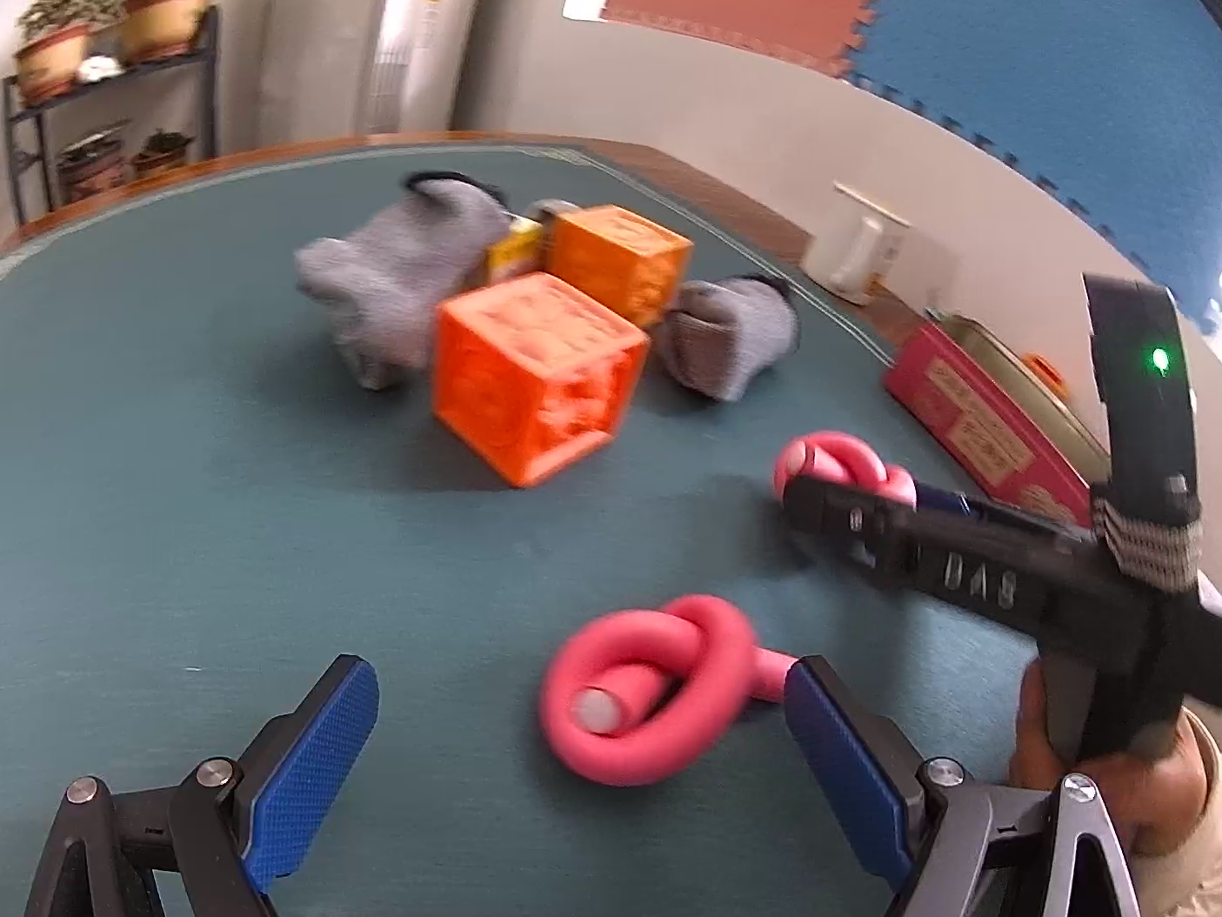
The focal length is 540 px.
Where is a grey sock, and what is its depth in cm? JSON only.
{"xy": [724, 330], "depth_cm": 21.8}
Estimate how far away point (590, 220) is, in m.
0.252
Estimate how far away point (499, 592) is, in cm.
16.5
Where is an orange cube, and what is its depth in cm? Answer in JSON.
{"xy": [535, 377], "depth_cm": 15.7}
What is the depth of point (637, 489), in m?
0.207
